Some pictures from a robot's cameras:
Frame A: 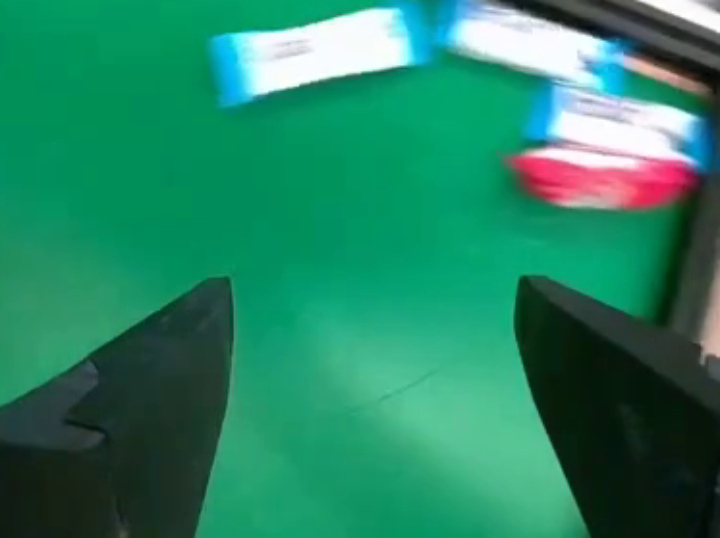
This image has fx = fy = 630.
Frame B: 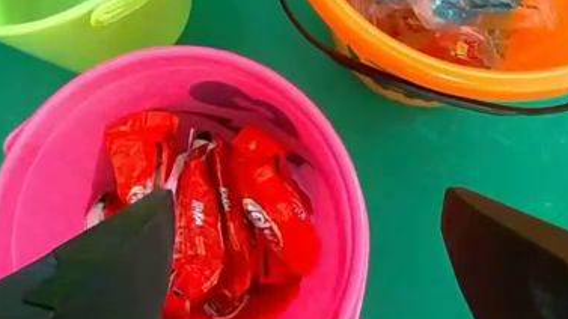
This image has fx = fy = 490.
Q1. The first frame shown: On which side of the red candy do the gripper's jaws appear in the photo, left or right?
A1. left

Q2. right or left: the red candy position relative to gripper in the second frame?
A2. left

